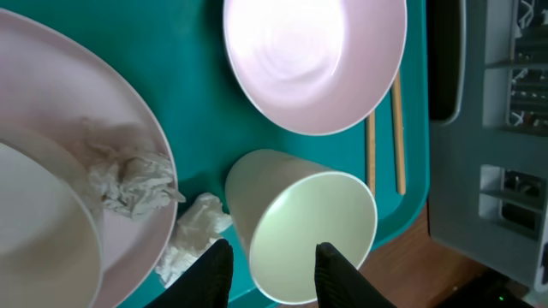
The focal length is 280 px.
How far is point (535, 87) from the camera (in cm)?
19.9
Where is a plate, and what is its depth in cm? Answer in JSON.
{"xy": [63, 91], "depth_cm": 14.4}
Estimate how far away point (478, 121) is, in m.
0.24
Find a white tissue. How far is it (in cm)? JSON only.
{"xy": [204, 222], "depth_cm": 17.8}
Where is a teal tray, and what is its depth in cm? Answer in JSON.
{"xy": [155, 38], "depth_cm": 16.1}
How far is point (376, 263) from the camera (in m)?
0.31
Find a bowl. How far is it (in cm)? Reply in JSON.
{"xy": [314, 50], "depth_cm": 20.0}
